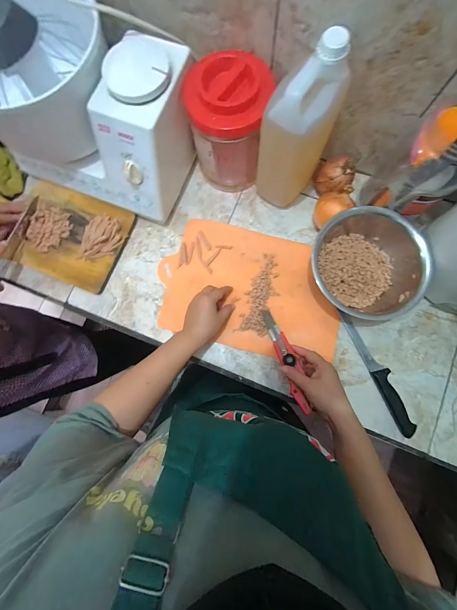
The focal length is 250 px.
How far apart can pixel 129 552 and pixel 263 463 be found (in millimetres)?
130

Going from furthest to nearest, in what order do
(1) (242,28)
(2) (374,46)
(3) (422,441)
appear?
1. (3) (422,441)
2. (1) (242,28)
3. (2) (374,46)

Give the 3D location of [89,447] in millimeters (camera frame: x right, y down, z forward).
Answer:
(-138, 142, 254)

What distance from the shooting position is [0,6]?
0.356 meters

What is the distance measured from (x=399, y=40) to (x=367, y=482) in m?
0.568

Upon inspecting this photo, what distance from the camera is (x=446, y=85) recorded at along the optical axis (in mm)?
351

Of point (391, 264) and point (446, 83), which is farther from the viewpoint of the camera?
point (391, 264)

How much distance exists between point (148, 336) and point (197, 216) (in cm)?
27.3

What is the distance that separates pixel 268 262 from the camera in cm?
52.0

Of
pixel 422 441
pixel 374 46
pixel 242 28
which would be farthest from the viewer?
pixel 422 441

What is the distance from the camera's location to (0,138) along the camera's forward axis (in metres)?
0.471

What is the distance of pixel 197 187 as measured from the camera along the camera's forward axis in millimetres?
550

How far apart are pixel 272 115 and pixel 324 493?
456 millimetres

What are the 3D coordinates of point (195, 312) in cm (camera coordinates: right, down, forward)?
(-5.8, 1.3, 44.7)

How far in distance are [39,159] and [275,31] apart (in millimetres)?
471

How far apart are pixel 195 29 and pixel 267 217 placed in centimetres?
31.8

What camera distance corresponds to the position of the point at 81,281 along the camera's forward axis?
20.69 inches

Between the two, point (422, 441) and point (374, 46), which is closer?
point (374, 46)

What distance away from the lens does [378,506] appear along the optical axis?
316mm

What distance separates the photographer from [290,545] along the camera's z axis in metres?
0.207

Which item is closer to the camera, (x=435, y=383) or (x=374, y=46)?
(x=374, y=46)

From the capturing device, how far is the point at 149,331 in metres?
0.511

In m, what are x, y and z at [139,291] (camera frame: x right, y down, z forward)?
(-0.184, -0.029, 0.528)
